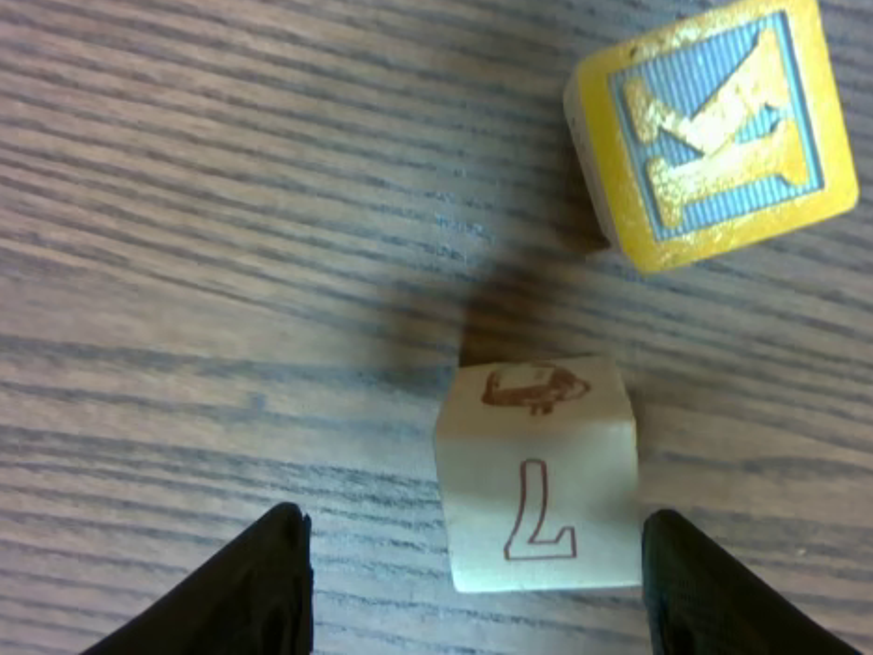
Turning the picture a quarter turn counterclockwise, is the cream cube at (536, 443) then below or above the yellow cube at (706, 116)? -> Below
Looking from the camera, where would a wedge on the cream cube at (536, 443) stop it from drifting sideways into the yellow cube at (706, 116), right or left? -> Right
